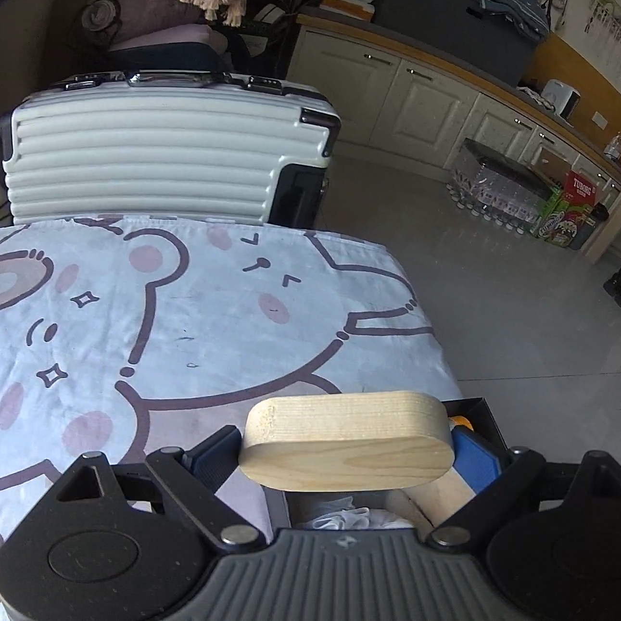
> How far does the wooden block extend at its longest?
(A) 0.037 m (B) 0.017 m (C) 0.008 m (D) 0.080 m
(D) 0.080 m
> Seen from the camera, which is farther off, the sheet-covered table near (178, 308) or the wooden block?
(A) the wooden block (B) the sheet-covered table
(B) the sheet-covered table
